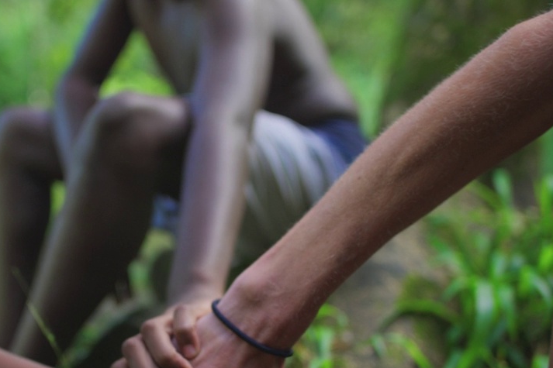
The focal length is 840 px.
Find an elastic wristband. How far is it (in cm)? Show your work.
Pixel: (247, 336)
Edge pixels: (210, 308), (288, 357)
Size in pixels = √((288 − 210)² + (357 − 308)²) = 92 px
Actual size ≈ 6.3 cm
Distance = focal length × actual size / size in pixels = 840 × 6.3 / 92 = 57.5 cm
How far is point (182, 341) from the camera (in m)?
0.601
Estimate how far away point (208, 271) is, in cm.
69.0
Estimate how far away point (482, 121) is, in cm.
53.2
